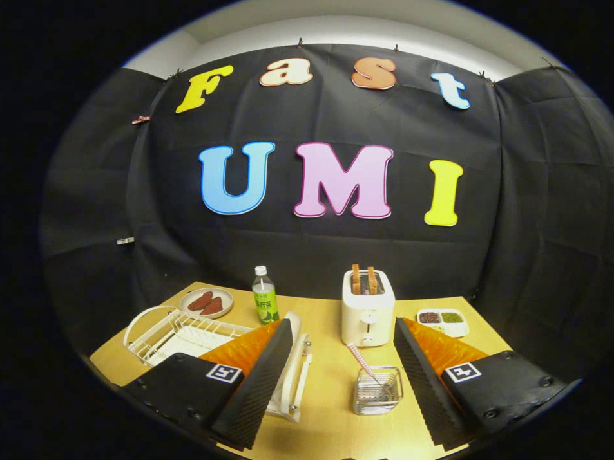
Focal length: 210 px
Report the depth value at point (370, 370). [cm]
26 centimetres.
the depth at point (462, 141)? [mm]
647 millimetres.
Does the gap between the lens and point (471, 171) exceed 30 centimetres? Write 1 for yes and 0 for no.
1
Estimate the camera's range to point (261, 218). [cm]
76 centimetres.
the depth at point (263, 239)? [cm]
77 centimetres.
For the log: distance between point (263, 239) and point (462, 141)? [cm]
95 centimetres.
